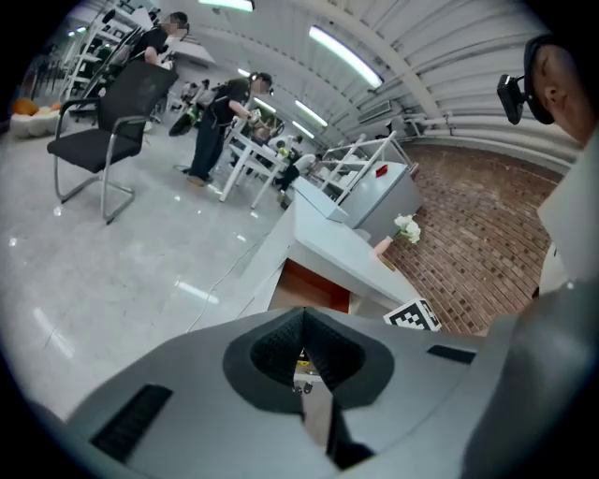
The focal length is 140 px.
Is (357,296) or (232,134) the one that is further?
(232,134)

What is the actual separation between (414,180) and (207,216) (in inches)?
103.35

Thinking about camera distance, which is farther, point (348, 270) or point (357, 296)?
point (357, 296)

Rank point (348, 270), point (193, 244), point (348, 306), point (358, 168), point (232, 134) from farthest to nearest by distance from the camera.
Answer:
point (358, 168) → point (232, 134) → point (193, 244) → point (348, 306) → point (348, 270)

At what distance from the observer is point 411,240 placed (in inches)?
27.18

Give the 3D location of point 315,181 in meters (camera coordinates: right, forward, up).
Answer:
(0.308, 2.910, 1.208)

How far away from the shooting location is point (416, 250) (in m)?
1.256

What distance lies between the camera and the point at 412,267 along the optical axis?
1.214 metres

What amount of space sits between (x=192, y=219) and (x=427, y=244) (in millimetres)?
2266

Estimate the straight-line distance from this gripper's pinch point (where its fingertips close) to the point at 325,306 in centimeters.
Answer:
47.8

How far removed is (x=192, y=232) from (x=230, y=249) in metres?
0.348

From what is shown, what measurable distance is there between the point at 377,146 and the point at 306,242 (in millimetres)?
2280

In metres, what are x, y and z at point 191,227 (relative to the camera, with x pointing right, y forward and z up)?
(-0.915, 1.008, 0.079)

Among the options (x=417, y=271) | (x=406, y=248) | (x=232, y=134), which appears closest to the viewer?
(x=417, y=271)

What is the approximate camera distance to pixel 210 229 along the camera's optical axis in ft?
3.771

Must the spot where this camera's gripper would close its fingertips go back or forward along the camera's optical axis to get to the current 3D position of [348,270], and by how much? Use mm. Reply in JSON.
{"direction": "forward", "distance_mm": 194}

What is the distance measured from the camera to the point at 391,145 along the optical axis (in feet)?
4.810

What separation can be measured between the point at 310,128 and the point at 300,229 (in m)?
6.038

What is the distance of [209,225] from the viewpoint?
1.171 metres

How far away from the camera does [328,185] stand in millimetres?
2576

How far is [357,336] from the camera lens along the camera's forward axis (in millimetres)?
70

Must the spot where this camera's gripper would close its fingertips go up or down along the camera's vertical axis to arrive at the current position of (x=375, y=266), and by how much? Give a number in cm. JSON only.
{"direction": "down", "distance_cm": 6.3}

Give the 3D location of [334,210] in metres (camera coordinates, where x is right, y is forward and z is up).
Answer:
(0.142, 0.593, 0.113)

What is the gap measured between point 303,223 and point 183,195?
1.573m

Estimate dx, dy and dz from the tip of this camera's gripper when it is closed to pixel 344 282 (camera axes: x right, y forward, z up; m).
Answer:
(0.121, 0.292, -0.080)

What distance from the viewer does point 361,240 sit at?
2.749 ft

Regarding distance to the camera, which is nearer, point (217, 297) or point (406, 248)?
point (217, 297)
